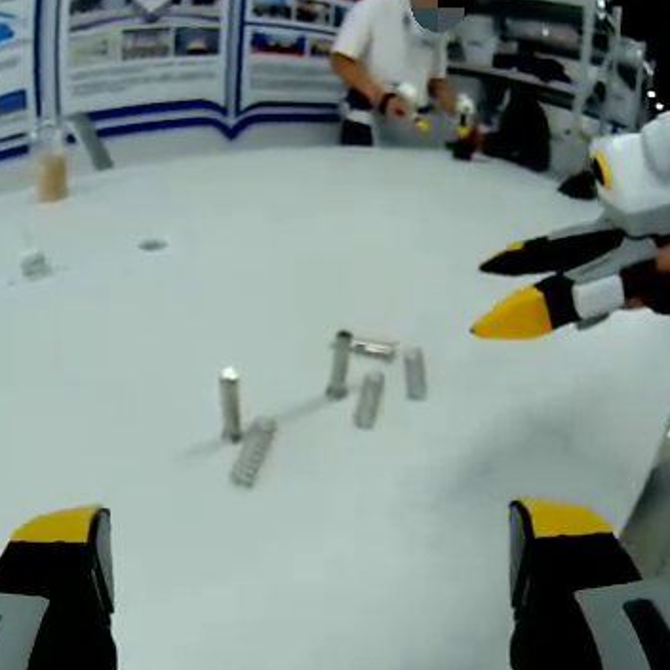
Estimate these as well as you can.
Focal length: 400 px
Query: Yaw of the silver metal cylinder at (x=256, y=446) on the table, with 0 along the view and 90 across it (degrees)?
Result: 6°
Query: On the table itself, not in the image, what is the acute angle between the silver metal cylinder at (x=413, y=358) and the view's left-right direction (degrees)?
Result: 83°
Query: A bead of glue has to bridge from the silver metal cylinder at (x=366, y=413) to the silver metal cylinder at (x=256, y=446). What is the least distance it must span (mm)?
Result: 60 mm
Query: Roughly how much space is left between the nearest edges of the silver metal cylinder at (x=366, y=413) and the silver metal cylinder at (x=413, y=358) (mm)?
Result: 20 mm
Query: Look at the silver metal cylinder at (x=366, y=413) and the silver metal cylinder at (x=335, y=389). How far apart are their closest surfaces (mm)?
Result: 12 mm
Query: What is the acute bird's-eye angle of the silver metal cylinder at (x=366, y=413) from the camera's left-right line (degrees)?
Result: 77°
